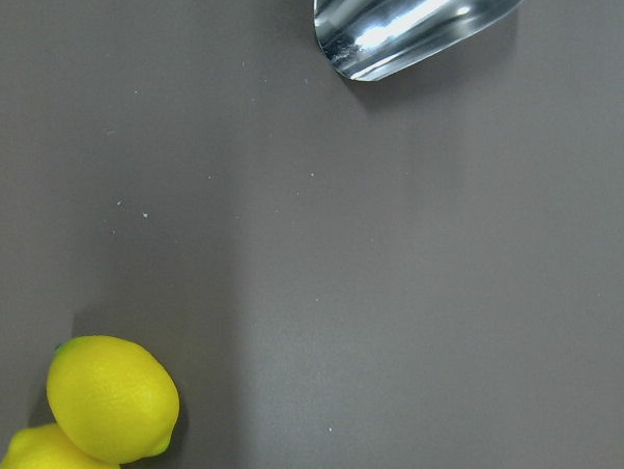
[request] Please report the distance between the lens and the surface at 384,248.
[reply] 0.333 meters
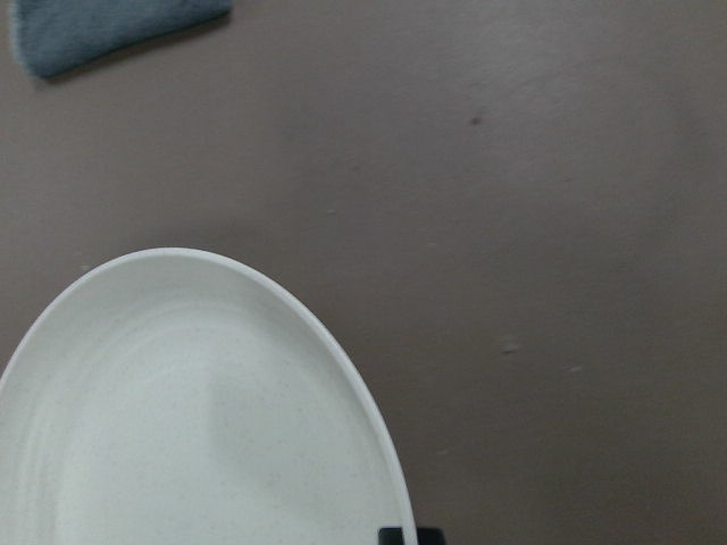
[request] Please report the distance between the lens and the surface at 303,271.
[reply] 0.224 meters
